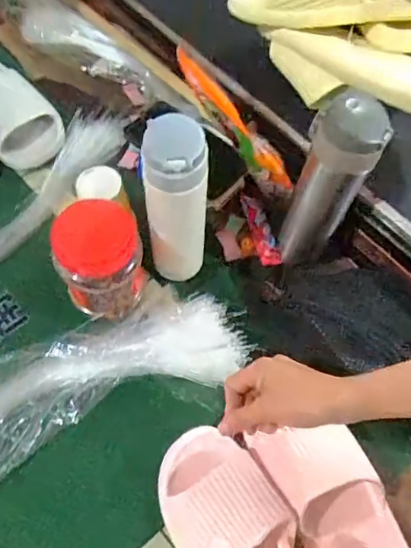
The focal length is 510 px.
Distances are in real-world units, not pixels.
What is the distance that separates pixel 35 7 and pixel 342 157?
636 millimetres

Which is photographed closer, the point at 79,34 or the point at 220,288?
the point at 220,288

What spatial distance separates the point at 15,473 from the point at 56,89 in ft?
1.898

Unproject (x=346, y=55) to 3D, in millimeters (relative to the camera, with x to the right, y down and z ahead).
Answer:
(158, -245, 596)

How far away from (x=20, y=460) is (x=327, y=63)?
560mm

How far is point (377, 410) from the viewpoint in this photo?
40.7cm

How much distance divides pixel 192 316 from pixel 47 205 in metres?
0.270

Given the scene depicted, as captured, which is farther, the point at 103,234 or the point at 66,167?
the point at 66,167

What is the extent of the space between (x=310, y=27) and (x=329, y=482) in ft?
1.666

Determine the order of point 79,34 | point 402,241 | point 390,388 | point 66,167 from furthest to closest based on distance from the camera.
1. point 79,34
2. point 66,167
3. point 402,241
4. point 390,388

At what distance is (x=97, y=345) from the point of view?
0.565 metres

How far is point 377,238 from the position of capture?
0.611m

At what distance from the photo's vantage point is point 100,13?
0.860 metres

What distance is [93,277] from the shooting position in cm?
51.5

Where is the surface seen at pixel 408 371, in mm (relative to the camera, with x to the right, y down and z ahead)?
(155, 75, 396)

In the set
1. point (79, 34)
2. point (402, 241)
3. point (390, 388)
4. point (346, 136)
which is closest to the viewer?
point (390, 388)

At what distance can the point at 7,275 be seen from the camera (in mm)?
643

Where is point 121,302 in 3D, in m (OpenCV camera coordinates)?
(-0.102, 0.035, 0.611)

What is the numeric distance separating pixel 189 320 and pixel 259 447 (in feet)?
0.533

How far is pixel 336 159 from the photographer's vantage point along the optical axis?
50.4 cm

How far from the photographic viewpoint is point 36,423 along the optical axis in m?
0.542

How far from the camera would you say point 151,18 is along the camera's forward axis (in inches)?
29.14

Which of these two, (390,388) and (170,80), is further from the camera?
(170,80)
